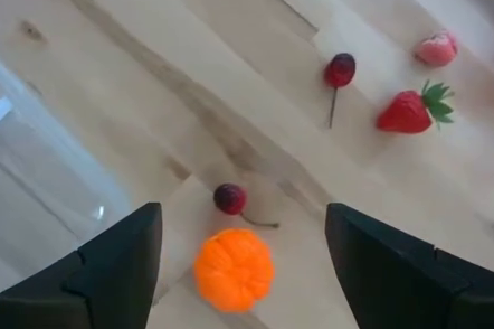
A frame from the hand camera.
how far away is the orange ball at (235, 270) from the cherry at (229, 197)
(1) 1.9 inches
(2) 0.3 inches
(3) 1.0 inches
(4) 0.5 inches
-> 1
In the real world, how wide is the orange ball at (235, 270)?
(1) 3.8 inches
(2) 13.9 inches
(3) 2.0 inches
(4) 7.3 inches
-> 3
